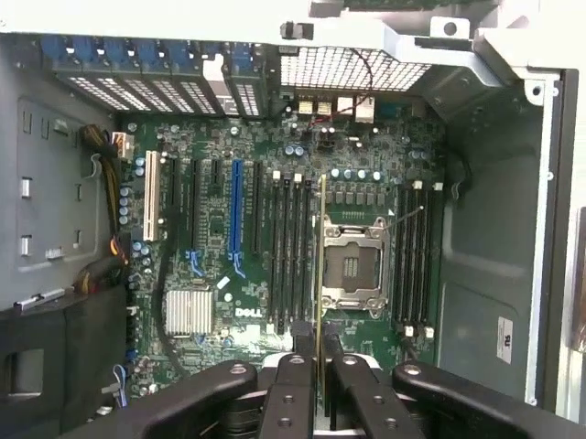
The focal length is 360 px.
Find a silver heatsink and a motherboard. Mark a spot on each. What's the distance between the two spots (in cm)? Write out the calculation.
Silver heatsink: at (189, 308), depth ≈ 35.5 cm
Motherboard: at (249, 183), depth ≈ 35.7 cm
Gap across the image ≈ 13.7 cm
Depth gap = 35.7 - 35.5 = 0.2 cm
Distance = sqrt(gap across the image^2 + depth gap^2) = sqrt(13.7^2 + 0.2^2) = 13.7 cm
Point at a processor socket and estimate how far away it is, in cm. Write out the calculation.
Position in the image: (354, 249)
Edge pixels: (354, 309), (357, 226)
Apparent size = sqrt((357 - 354)^2 + (309 - 226)^2) = 83 px
Actual size ≈ 8.3 cm
Distance = focal length * actual size / apparent size = 360 * 8.3 / 83 = 36.0 cm
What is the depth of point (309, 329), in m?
0.148
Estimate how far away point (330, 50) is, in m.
0.248
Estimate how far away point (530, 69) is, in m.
0.213
